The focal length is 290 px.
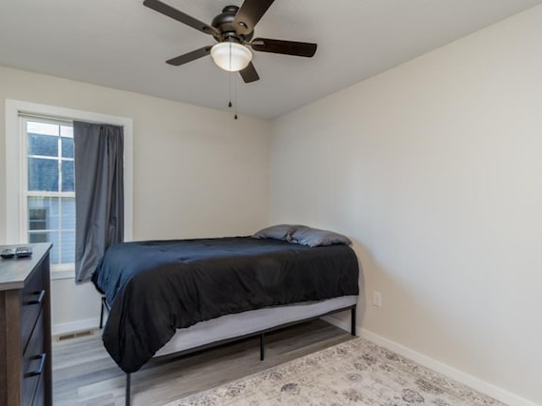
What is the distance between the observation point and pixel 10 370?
3.07 ft

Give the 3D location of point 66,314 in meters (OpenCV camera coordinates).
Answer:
(-2.04, 1.11, 2.86)

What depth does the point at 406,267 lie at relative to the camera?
2.54m

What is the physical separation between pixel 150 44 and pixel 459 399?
334 cm

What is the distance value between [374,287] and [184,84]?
9.10 feet

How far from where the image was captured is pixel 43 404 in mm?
1549

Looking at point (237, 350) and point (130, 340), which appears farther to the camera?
point (237, 350)

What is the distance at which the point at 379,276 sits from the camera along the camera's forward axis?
2.76 meters

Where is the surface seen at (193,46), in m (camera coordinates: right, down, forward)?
(-0.61, -1.24, 2.27)

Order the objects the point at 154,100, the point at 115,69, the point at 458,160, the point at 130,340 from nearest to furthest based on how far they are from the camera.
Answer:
the point at 130,340, the point at 458,160, the point at 115,69, the point at 154,100

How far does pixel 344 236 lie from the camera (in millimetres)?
3039

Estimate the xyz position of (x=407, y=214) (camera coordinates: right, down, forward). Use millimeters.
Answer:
(1177, 99, 2542)

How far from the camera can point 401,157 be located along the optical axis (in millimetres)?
2594

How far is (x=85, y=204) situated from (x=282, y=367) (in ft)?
7.95

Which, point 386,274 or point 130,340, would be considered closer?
point 130,340

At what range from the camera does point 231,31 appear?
1.72 meters

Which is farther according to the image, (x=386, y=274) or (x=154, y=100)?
(x=154, y=100)

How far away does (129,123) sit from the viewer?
3.17m

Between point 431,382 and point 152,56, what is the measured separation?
3327mm

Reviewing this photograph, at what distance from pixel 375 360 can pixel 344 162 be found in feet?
6.17

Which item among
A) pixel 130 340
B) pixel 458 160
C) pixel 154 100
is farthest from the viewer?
pixel 154 100

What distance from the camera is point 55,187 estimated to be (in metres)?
2.89

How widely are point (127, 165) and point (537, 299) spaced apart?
3.62 metres
